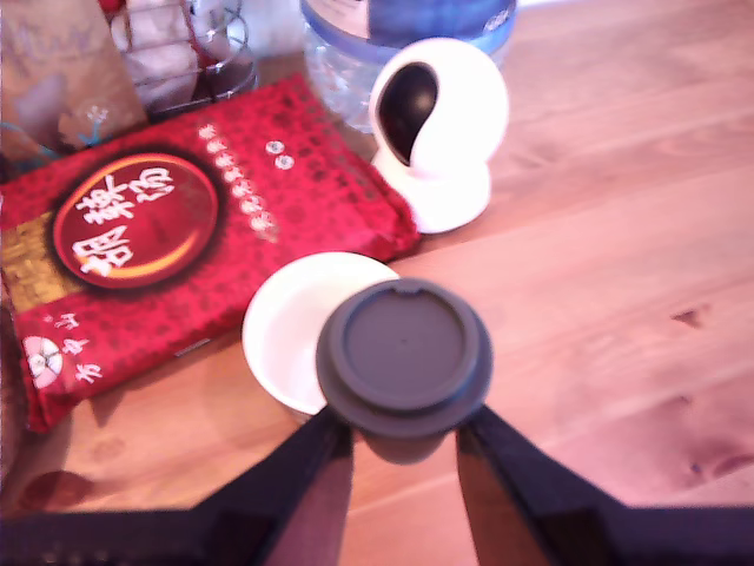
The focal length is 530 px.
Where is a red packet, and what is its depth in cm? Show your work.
Pixel: (165, 236)
Edge pixels: (14, 313), (346, 148)
Apparent size = sqrt((346 - 14)^2 + (313 - 148)^2) = 371 px
Actual size: about 20.8 cm
Depth = focal length * actual size / apparent size = 530 * 20.8 / 371 = 29.7 cm
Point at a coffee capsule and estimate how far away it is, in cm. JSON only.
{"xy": [403, 354], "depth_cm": 9.3}
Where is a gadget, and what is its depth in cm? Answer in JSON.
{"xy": [438, 130], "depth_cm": 28.7}
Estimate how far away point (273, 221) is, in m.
0.311
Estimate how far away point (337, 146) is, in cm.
34.2
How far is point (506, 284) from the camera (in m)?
0.347
